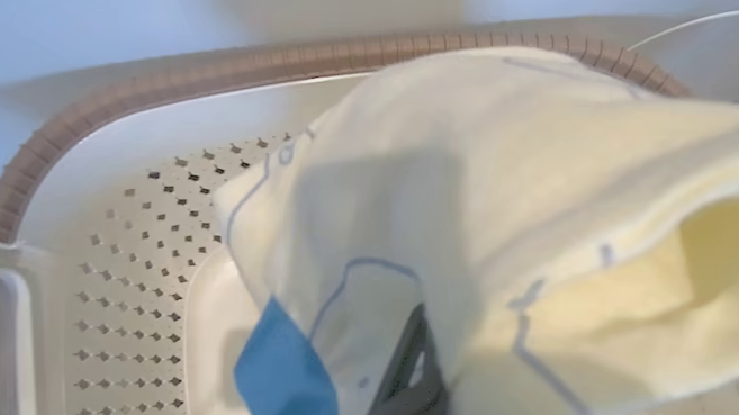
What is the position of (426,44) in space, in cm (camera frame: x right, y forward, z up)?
(2.5, 23.6, 6.9)

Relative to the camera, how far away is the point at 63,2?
0.199 metres

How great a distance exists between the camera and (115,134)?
24.9cm

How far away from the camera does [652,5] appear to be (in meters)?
0.231

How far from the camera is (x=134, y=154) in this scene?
10.43 inches

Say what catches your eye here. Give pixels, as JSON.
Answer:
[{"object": "basket", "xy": [114, 321]}, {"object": "pale yellow garment", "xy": [577, 219]}]

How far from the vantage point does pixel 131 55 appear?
233 millimetres

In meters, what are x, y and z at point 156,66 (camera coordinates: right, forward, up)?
(-0.085, 0.242, 0.057)

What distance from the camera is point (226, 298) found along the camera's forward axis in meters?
0.373

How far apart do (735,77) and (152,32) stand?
32.7 cm

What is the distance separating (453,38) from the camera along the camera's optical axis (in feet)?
0.776

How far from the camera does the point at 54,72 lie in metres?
0.237
